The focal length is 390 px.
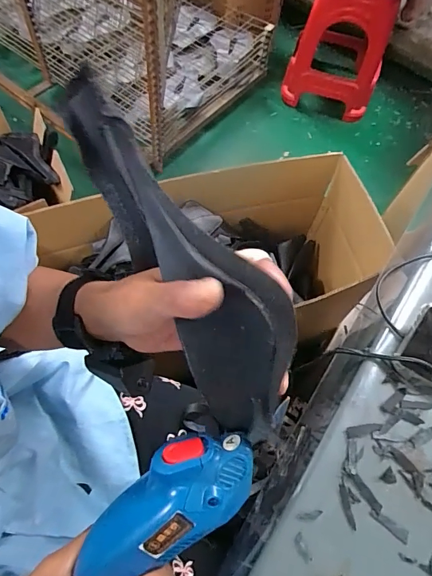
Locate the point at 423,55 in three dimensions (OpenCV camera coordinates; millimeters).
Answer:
(1013, -1133, 1895)

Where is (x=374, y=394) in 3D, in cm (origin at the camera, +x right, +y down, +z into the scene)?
(16.8, 11.2, 41.0)

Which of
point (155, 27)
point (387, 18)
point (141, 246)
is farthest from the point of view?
point (387, 18)

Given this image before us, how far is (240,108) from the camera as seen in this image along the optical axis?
69.87 inches

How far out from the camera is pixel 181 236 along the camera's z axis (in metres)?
0.216

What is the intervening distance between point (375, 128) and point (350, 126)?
121 millimetres

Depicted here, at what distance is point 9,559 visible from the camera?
1.107 ft

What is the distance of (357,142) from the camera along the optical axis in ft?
5.616

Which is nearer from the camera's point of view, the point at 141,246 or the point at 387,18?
the point at 141,246

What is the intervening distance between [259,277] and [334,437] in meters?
0.275

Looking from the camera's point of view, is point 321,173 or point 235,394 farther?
point 321,173

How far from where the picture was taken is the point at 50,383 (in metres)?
0.443

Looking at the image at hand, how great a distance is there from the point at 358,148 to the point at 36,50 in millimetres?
1397

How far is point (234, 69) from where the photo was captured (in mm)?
1568

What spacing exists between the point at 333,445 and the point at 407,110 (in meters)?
1.937

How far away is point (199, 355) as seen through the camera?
0.220 metres

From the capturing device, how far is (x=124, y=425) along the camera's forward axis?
0.465m

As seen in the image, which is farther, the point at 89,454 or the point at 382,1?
the point at 382,1

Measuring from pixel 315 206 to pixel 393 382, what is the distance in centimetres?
77.5

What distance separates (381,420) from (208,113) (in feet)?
4.804

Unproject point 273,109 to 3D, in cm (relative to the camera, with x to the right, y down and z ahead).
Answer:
(27.1, -84.9, 184.7)

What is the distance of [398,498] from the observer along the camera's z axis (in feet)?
1.206

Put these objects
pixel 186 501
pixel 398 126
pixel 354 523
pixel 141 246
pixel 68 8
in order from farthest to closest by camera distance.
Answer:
pixel 398 126 → pixel 68 8 → pixel 354 523 → pixel 141 246 → pixel 186 501
